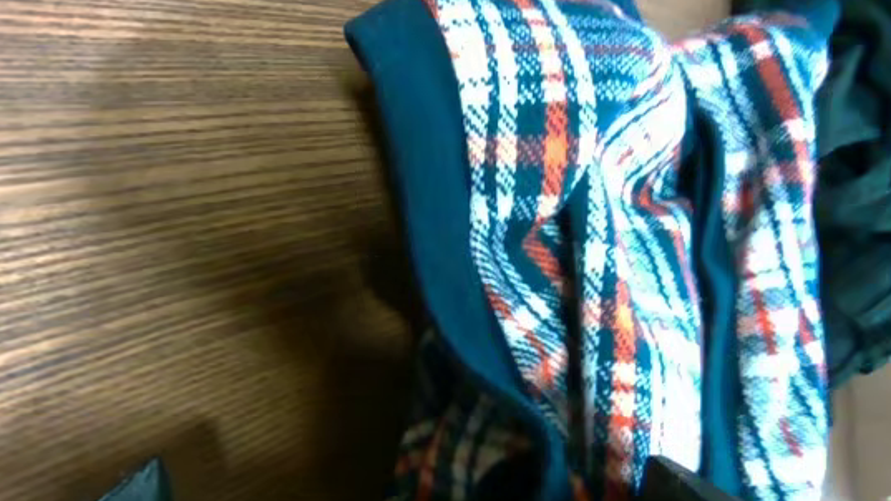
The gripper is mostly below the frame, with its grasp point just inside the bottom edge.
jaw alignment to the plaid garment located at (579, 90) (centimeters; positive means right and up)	(3.5, 6.1)
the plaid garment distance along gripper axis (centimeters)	4.3
